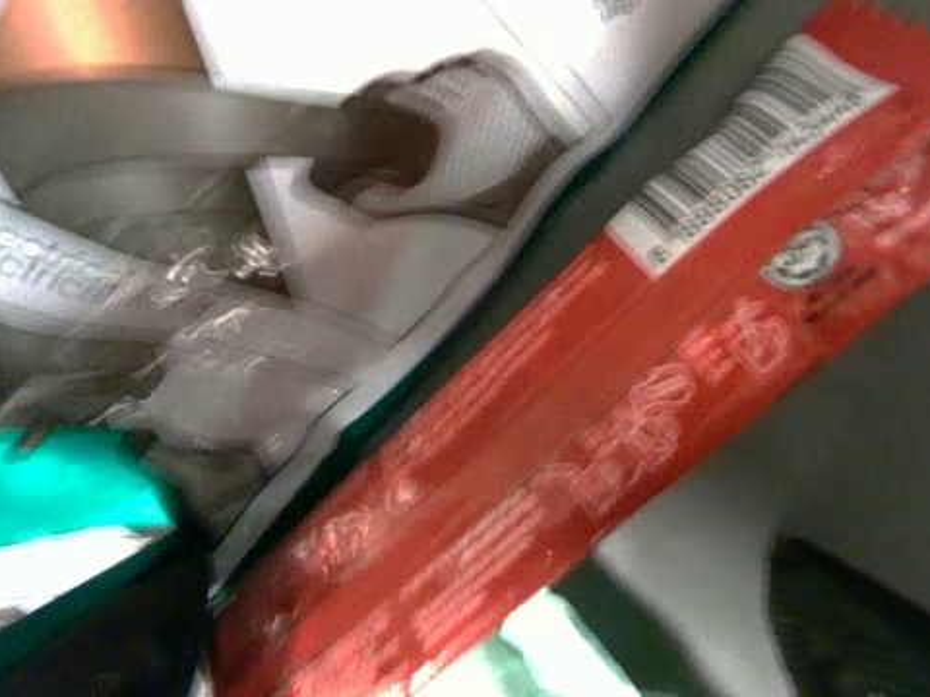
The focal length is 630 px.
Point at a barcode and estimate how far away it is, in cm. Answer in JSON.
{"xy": [808, 95], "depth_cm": 7.0}
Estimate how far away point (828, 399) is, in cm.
8.4
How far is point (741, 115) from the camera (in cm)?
7.2
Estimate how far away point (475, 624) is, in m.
0.078
